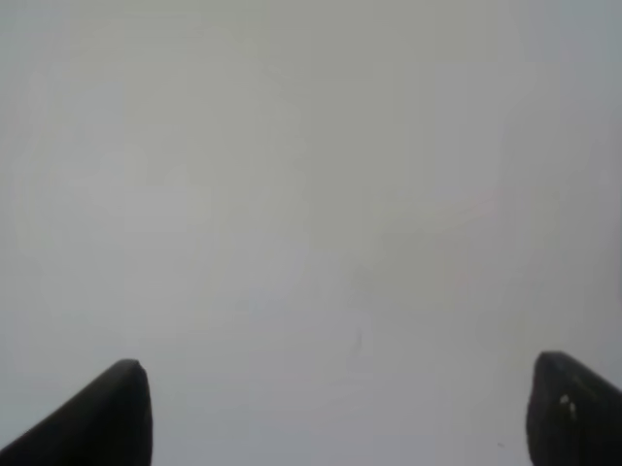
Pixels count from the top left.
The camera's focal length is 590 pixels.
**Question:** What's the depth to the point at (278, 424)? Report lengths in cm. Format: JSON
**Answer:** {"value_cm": 36.8}

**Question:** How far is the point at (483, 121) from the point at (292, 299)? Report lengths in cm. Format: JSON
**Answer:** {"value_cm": 15.7}

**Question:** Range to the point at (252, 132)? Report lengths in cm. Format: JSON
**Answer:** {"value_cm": 36.9}

